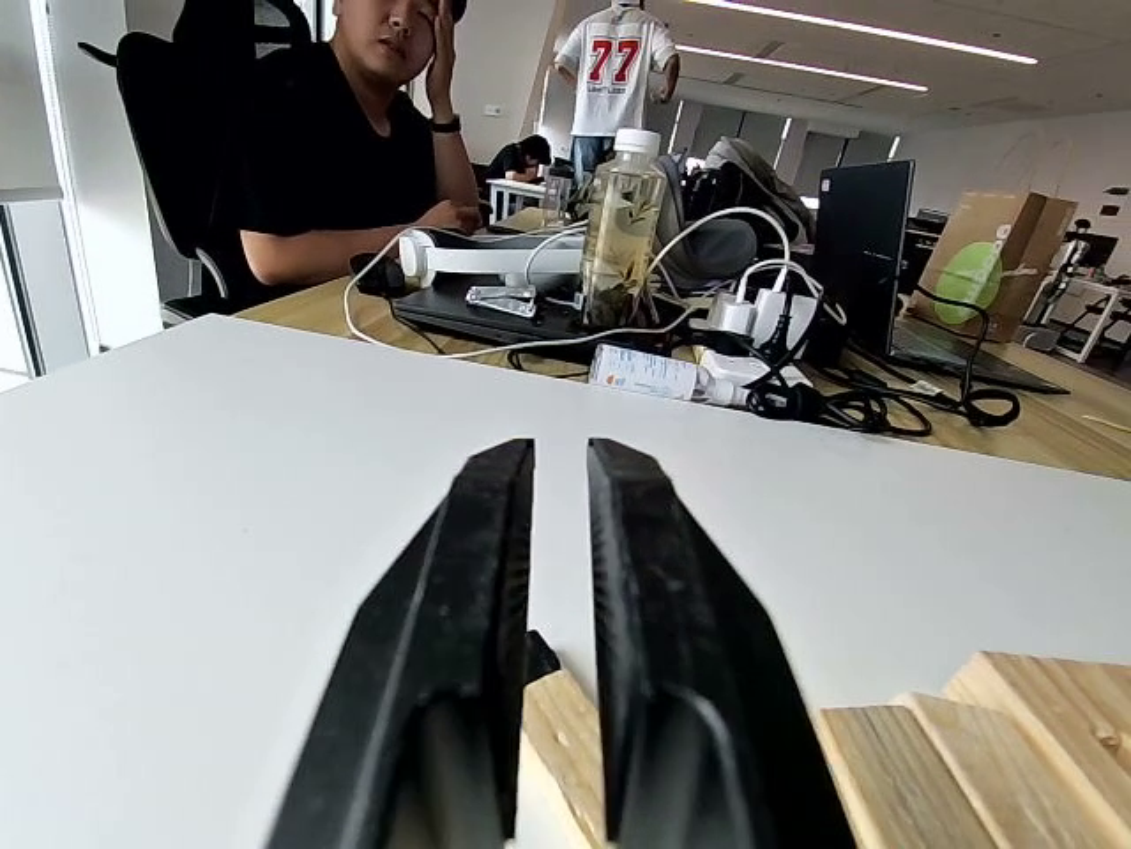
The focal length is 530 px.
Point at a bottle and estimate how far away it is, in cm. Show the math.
Position in the image: (630, 184)
Edge pixels: (589, 224), (653, 233)
Apparent size = √((653 − 589)² + (233 − 224)²) = 65 px
Real size ≈ 6.3 cm
Distance = focal length × real size / apparent size = 530 × 6.3 / 65 = 51.4 cm
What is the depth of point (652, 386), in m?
0.46
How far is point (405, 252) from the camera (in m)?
0.62
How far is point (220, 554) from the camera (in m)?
0.22
